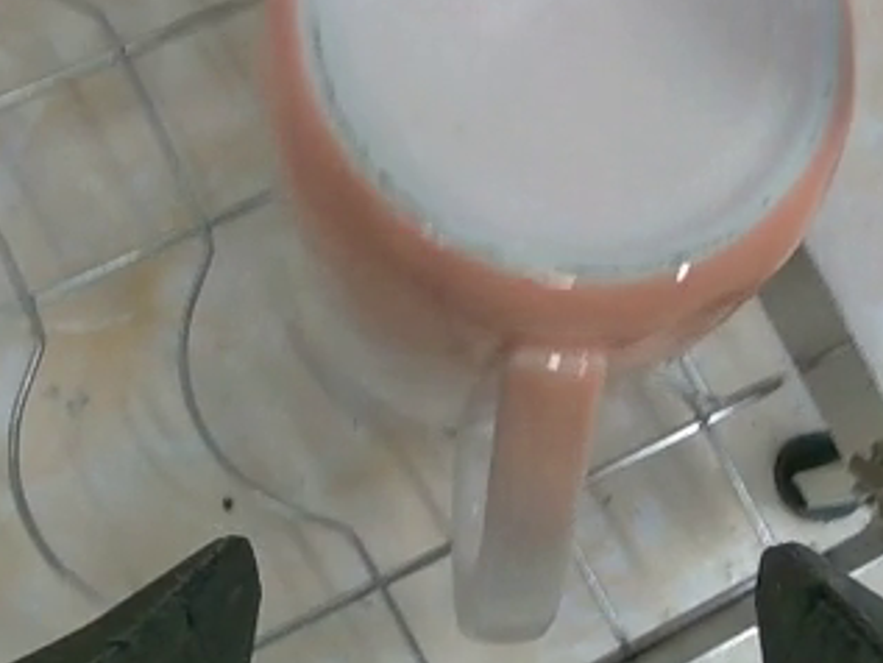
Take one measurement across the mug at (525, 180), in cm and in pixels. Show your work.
Physical size ≈ 7.1 cm
Endpoints: (268, 13), (728, 313)
Size in pixels = √((728 − 268)² + (313 − 13)²) = 549 px
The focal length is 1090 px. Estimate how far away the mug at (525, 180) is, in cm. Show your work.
Distance from the camera = focal length × physical size ÷ size in pixels = 1090 × 7.1 ÷ 549 = 14.1 cm
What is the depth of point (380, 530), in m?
0.267
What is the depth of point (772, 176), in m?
0.141
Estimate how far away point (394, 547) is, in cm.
26.7
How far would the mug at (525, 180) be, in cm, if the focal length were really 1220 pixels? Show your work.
Distance from the camera = focal length × physical size ÷ size in pixels = 1220 × 7.1 ÷ 549 = 15.8 cm
